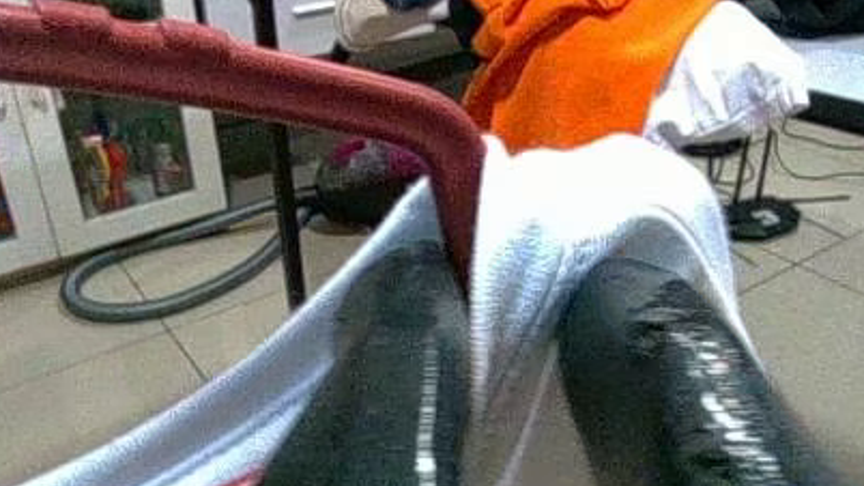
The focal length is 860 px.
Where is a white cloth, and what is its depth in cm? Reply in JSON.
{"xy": [733, 82], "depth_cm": 58.3}
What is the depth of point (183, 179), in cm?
172.8
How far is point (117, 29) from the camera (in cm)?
8.1
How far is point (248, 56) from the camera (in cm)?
8.6
